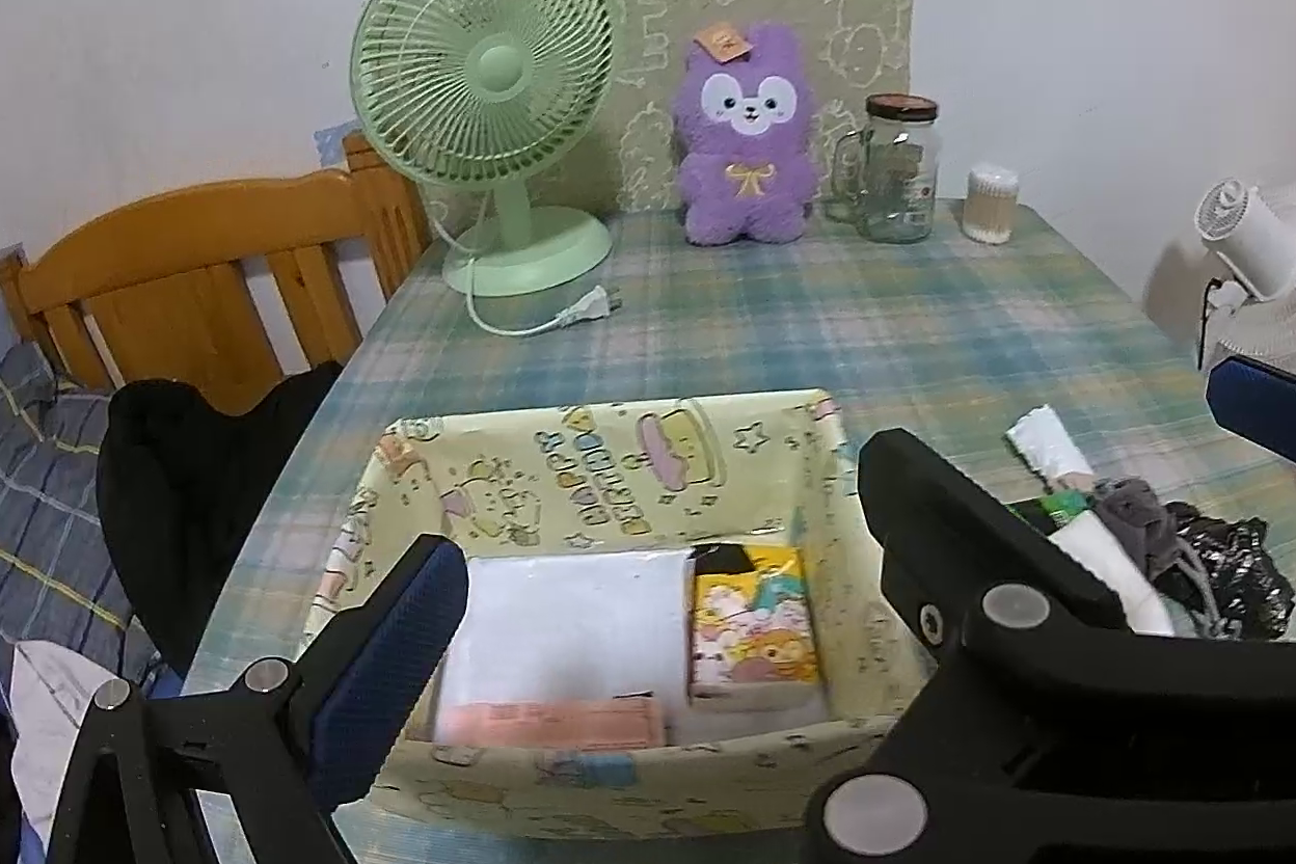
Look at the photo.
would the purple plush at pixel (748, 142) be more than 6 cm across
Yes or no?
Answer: Yes.
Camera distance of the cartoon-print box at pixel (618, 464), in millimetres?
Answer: Somewhere near 275 mm.
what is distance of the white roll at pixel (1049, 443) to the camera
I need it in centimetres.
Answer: Looks like 35.3 cm.
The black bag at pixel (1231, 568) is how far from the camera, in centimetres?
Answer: About 24.2 cm.
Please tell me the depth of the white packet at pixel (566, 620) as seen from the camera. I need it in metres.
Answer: The depth is 0.276 m.
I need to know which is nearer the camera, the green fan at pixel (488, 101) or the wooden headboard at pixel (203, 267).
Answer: the green fan
